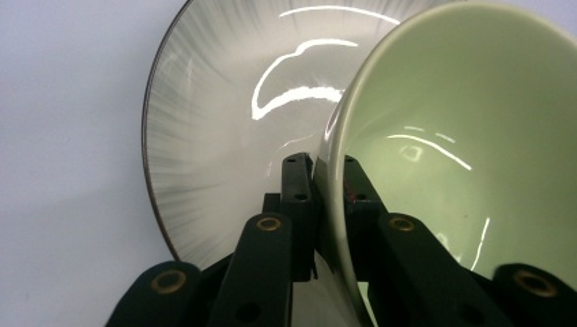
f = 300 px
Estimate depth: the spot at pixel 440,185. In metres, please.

0.146

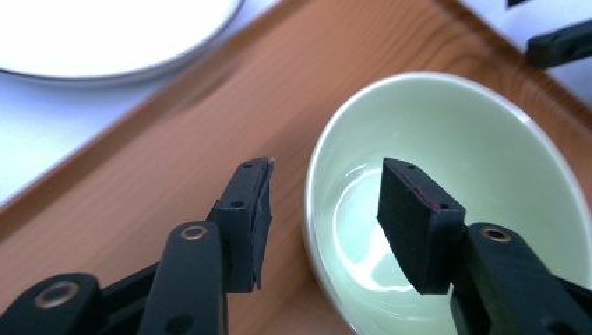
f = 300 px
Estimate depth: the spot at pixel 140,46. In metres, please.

0.173

